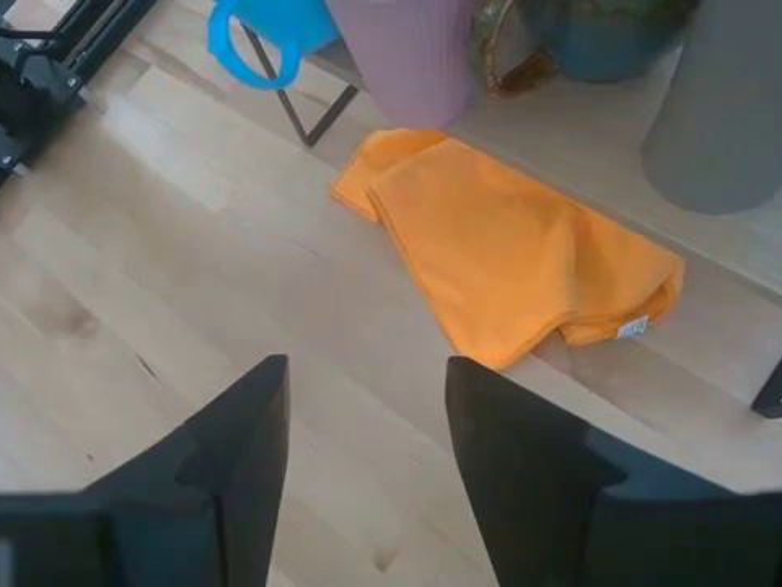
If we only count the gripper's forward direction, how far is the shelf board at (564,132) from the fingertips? 0.194 m forward.
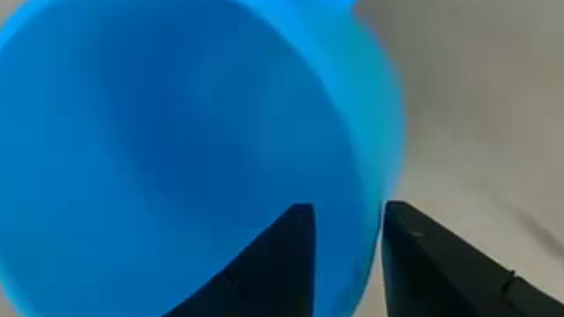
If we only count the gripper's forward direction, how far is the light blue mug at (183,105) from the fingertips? 0.054 m forward.
